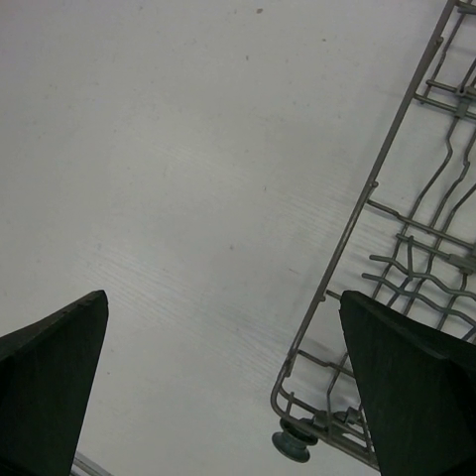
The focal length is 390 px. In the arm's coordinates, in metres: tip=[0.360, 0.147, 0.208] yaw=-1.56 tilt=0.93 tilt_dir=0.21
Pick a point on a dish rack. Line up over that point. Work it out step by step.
Dish rack: pixel (450, 212)
Where the gripper would land: (285, 281)
Gap right in the image ≈ 0.141 m
Gap up in the image ≈ 0.056 m
Image right, in the arm's axes = (cos(yaw), sin(yaw)) = (cos(-1.56), sin(-1.56)) = (0.011, -1.000)
Image up, in the arm's axes = (-sin(yaw), cos(yaw)) = (1.000, 0.011)
Move = gap right · image right + gap up · image up = 0.141 · (0.011, -1.000) + 0.056 · (1.000, 0.011) = (0.058, -0.140) m
Goal = tip + move = (0.360, 0.147) + (0.058, -0.140) = (0.418, 0.007) m
Distance to move = √(0.058² + (-0.140)²) = 0.152 m
Already lined up (within 0.02 m)? 0.152 ≥ 0.02, so no
